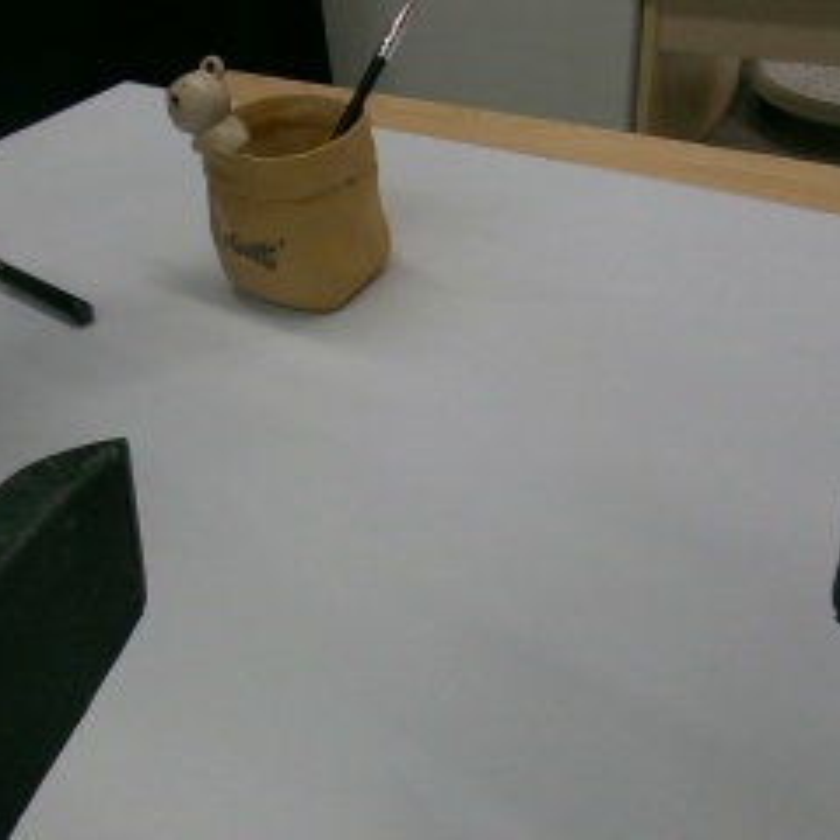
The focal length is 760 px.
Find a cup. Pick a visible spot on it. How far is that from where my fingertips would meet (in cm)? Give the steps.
Where the fingertips would meet: at (478, 462), depth ≈ 11.2 cm
Cup: at (299, 222), depth ≈ 32.5 cm
Ahead = object depth - fingertip depth = 32.5 - 11.2 = 21.3 cm
Right of the fingertips ≈ -6.0 cm
Down from the fingertips ≈ -9.0 cm
Straight-line distance = sqrt(ahead^2 + right^2 + down^2) = sqrt(21.3^2 + (-6.0)^2 + (-9.0)^2) = 23.9 cm
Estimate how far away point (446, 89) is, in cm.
157.2
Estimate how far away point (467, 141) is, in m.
0.521
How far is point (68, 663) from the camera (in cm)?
7.6
